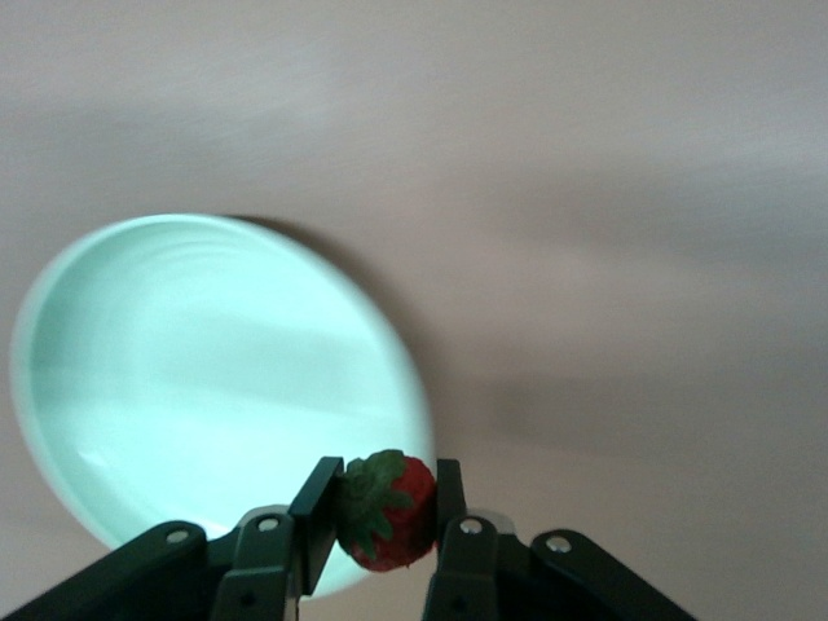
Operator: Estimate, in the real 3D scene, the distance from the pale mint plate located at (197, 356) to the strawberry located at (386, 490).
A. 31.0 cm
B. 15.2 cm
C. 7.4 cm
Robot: B.
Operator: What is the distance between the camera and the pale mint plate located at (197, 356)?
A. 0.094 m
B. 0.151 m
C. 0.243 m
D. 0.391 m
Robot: C.
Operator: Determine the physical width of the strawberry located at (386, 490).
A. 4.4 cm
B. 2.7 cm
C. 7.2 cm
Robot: B.
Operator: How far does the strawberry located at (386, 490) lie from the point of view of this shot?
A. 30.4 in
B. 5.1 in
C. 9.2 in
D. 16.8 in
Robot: B.
